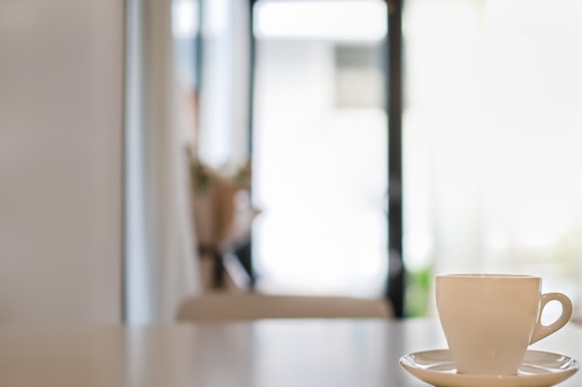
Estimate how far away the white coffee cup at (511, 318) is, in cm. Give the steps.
Edge pixels: (437, 310), (572, 310)
Real size ~ 10.7 cm
Size in pixels = 572 - 437 = 135 px
Focal length ~ 760 px
Depth = focal length * real size / size in pixels = 760 * 10.7 / 135 = 60.2 cm
